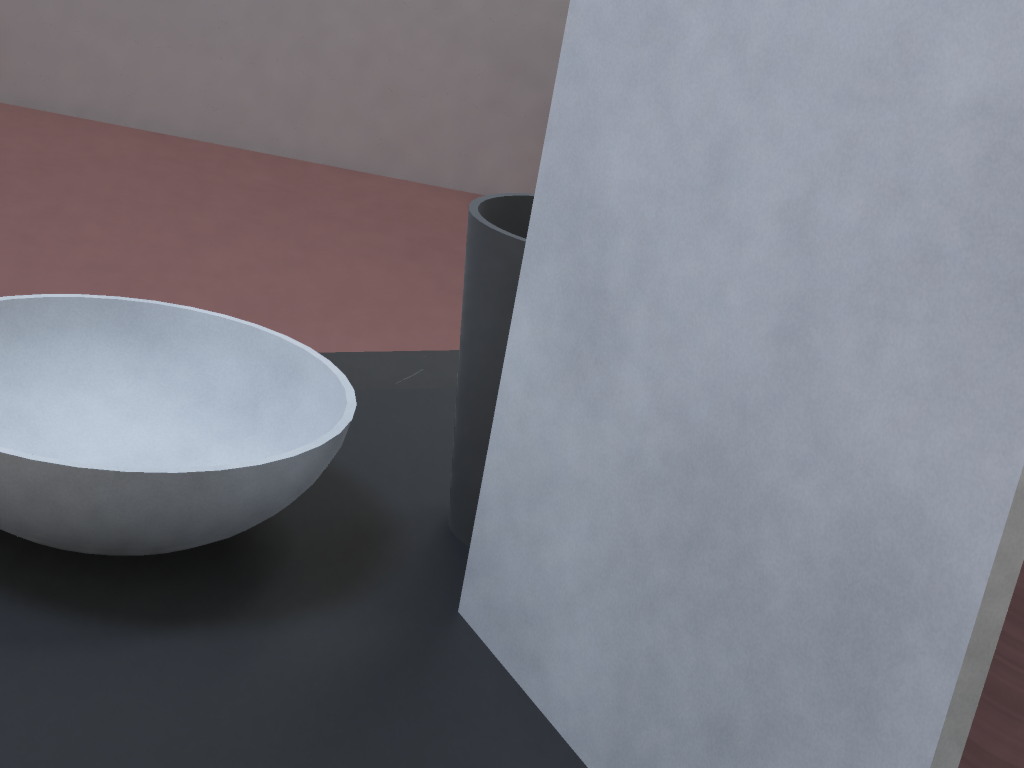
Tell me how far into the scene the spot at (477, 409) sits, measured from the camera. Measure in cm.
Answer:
50.9
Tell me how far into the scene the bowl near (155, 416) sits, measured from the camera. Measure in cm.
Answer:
55.2
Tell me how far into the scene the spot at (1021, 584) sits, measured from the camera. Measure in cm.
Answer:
39.5
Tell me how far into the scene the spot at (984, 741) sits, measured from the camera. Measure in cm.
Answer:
41.4
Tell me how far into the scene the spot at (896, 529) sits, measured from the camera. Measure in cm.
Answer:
31.2
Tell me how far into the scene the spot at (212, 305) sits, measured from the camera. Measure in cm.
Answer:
277.6
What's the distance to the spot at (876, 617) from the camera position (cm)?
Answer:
31.7
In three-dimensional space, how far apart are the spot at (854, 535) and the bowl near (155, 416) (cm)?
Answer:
30.0
